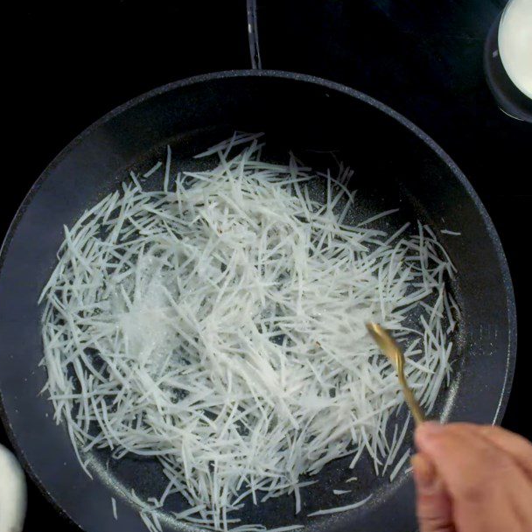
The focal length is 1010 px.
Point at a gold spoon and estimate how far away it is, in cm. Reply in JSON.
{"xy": [397, 365], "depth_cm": 50.0}
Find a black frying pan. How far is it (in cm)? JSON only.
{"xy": [378, 185], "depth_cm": 55.5}
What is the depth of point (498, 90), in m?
0.56
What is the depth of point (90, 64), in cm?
56.3
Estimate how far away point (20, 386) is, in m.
0.52
